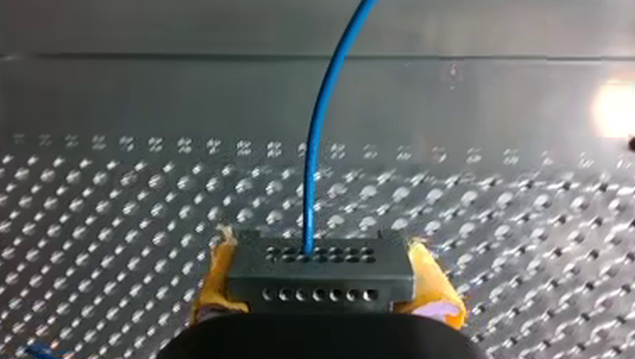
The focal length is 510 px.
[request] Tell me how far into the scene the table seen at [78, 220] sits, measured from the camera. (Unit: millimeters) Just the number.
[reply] 353
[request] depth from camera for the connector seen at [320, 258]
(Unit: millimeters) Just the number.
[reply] 118
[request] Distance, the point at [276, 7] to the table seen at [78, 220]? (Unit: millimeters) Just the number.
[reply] 199
